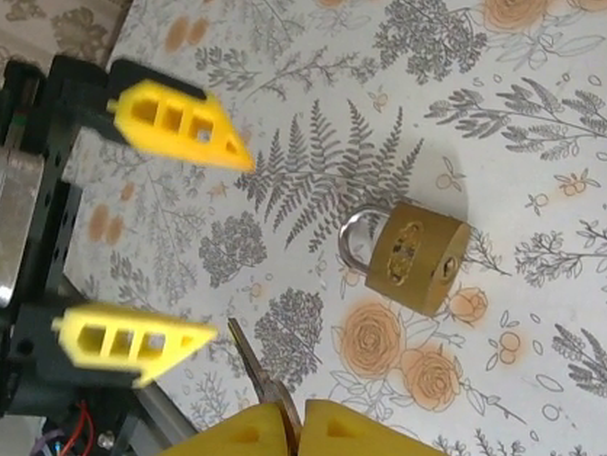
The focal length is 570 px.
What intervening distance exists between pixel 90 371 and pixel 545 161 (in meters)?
0.213

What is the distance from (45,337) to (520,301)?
19.5 centimetres

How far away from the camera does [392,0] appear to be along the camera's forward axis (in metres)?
0.355

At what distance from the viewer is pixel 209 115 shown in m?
0.229

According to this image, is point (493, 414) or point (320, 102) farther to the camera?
point (320, 102)

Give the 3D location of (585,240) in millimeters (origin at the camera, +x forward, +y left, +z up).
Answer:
(239, -117, -5)

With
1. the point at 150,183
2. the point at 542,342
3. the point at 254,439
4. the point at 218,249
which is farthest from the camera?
the point at 150,183

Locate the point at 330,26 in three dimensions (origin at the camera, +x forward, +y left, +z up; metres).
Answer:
(0.392, -0.018, 0.140)

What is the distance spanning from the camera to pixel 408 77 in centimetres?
32.9

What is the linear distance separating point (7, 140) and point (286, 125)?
0.257m

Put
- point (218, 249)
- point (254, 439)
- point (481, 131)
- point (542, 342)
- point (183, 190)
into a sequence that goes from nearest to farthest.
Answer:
point (254, 439), point (542, 342), point (481, 131), point (218, 249), point (183, 190)

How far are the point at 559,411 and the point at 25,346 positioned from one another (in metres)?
0.208

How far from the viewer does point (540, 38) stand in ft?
0.910

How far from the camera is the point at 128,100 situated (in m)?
0.213

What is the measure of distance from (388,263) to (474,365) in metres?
0.061

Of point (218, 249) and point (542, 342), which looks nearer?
point (542, 342)

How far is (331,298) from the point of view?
1.070 ft

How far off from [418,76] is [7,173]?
24.0 cm

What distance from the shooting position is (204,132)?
24.3 cm

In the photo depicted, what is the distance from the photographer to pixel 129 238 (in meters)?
0.509

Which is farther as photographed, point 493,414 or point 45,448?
point 45,448

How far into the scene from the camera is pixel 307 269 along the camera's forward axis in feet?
1.132

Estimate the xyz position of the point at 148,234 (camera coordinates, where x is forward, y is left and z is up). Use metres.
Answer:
(0.487, 0.134, -0.006)
